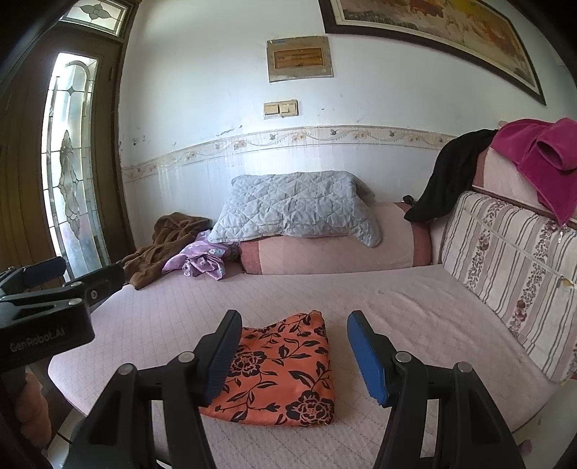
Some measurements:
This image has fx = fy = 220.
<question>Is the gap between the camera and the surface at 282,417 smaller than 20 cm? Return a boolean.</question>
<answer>false</answer>
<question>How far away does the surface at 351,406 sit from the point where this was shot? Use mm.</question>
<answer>around 316 mm</answer>
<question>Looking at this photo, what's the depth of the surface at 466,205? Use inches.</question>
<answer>around 24 in</answer>
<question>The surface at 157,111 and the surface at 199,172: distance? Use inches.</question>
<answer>around 21 in</answer>
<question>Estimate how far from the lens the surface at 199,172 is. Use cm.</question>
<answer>around 109 cm</answer>
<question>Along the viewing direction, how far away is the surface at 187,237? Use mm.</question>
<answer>around 958 mm</answer>
